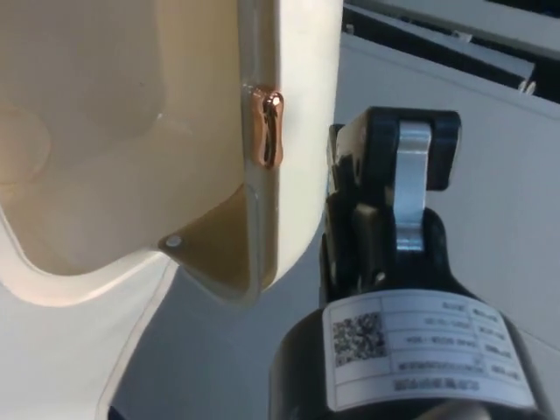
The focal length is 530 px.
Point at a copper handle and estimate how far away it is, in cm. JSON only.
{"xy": [267, 100], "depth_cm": 25.3}
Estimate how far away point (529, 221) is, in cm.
106.8
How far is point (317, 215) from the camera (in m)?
0.36
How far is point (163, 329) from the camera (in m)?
1.55
